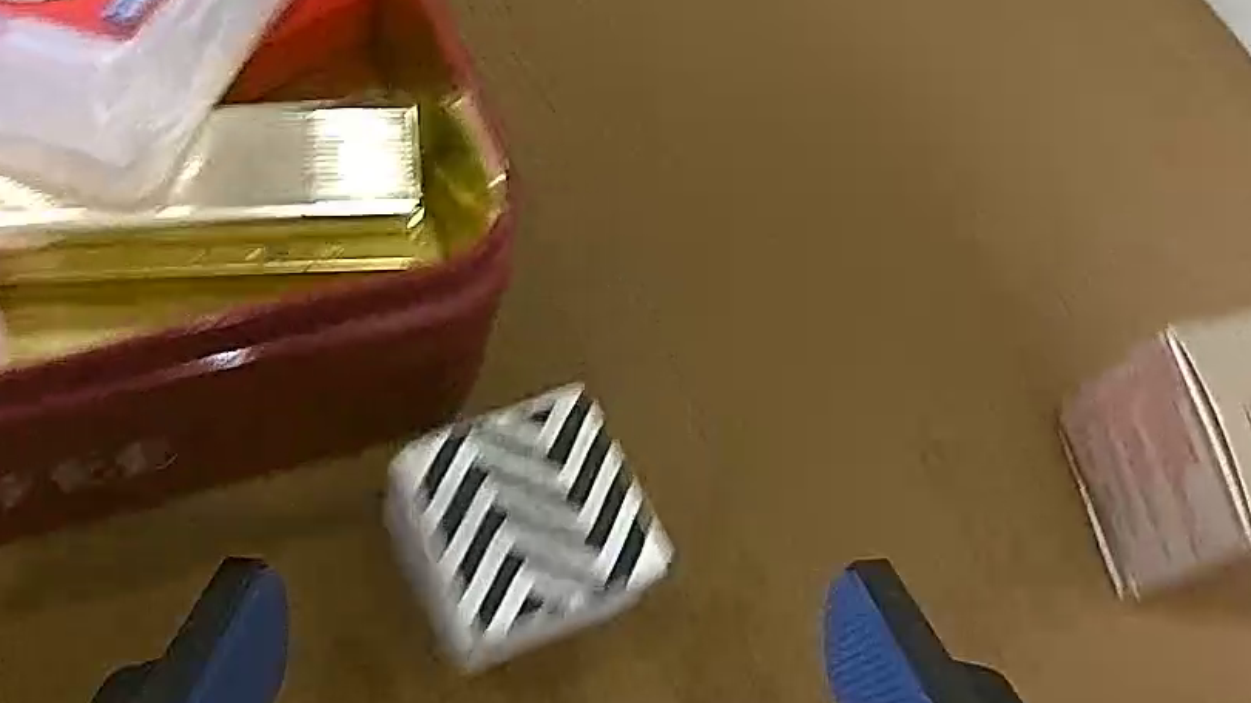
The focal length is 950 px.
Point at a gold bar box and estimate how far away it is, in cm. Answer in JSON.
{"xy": [238, 191], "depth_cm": 14.2}
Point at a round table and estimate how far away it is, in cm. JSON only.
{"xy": [869, 50], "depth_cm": 23.5}
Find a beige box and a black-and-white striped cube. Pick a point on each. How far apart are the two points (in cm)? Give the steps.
Beige box: pixel (1216, 450), depth: about 14.3 cm
Black-and-white striped cube: pixel (531, 543), depth: about 13.2 cm
Offset across the image: about 12.7 cm
Depth offset = 14.3 - 13.2 = 1.1 cm
Straight-line distance = sqrt(offset across the image^2 + depth offset^2) = sqrt(12.7^2 + 1.1^2) = 12.7 cm
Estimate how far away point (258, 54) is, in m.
0.17
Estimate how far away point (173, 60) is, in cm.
13.0
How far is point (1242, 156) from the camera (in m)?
0.25
